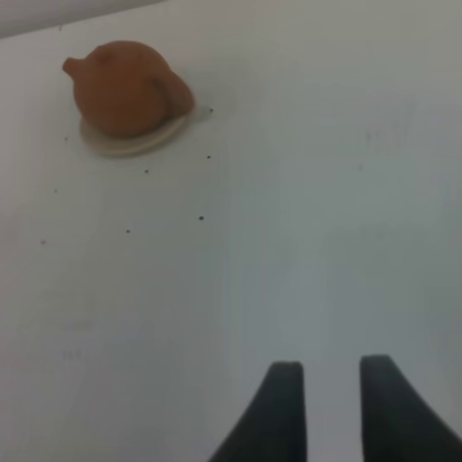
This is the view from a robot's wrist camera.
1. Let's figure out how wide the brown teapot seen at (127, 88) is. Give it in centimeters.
8.5 cm
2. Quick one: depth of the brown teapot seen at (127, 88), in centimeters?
50.4 cm
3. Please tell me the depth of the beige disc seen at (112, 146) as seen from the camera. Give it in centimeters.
54.7 cm
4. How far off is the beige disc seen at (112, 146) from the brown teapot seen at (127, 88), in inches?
2.6 in
